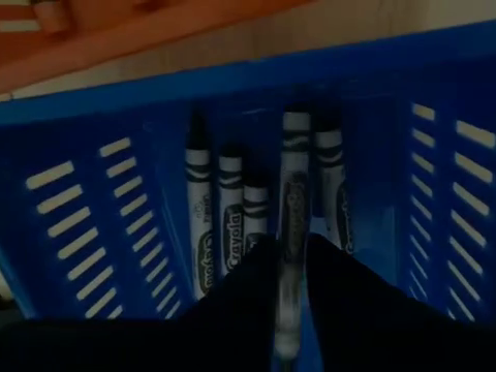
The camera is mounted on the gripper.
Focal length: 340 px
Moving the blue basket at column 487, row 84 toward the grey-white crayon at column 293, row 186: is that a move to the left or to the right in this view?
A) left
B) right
A)
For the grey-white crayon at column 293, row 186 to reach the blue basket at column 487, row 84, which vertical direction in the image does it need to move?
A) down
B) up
B)
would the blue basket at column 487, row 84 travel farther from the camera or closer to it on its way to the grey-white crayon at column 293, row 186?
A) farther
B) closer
A)
